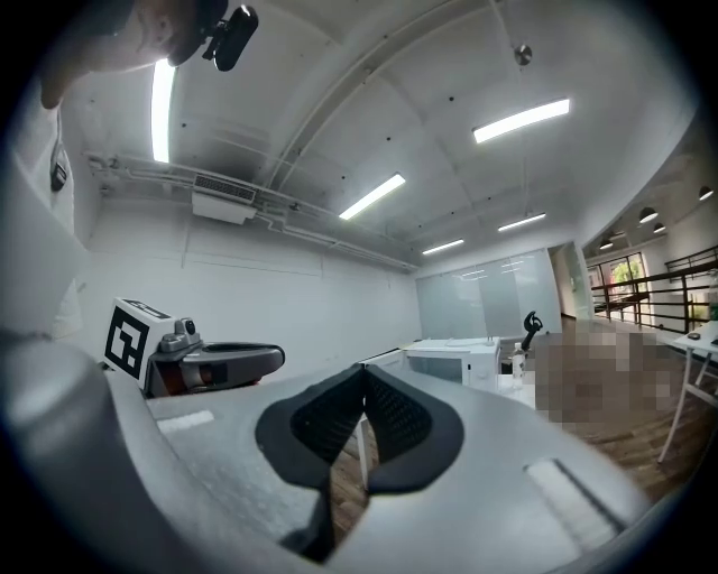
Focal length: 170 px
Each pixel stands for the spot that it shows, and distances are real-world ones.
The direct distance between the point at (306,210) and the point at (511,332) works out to 566 cm.
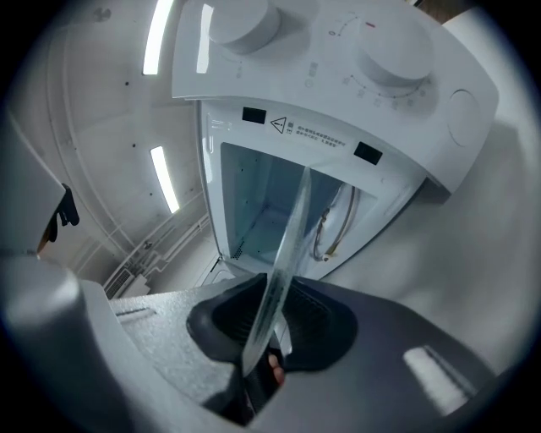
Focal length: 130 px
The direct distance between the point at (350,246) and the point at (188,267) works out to 329 cm.
